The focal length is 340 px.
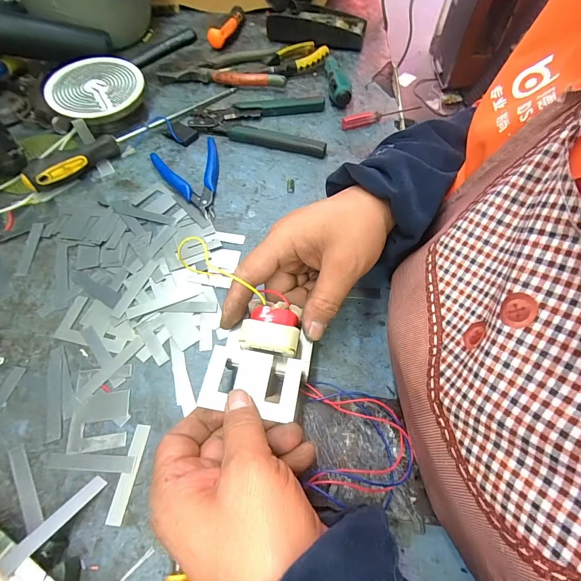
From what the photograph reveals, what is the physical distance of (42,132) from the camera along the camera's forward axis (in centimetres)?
45.0

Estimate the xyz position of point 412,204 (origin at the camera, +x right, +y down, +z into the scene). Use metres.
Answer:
(0.090, -0.064, 0.250)

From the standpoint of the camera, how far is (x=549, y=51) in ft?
0.71

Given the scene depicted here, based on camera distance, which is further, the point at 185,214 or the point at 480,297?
the point at 185,214

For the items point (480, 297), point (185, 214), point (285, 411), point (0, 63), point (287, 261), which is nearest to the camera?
point (480, 297)

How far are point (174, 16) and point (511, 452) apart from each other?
82.2 centimetres

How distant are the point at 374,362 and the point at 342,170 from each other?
0.545ft

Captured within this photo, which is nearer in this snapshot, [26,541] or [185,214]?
[26,541]

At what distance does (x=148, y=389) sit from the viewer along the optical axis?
28.5 cm

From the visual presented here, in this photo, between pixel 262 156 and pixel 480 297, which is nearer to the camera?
pixel 480 297

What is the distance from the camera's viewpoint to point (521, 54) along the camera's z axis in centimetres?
22.7

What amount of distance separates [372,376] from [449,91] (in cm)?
222.9

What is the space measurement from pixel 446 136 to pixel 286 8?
19.08 inches

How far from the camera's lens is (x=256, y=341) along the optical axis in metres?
0.25

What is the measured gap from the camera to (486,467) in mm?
163

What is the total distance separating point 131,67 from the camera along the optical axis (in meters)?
0.46

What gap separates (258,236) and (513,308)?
0.851 ft

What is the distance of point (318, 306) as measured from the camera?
0.840 feet

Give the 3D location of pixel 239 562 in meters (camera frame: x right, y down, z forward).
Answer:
(-0.022, 0.116, 0.145)

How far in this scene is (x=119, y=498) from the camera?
0.805 feet

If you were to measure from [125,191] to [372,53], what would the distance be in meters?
0.47

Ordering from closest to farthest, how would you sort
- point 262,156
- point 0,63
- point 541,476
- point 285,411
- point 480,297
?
point 541,476 < point 480,297 < point 285,411 < point 262,156 < point 0,63

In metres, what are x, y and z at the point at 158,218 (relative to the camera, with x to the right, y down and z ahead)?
(-0.145, -0.079, 0.374)
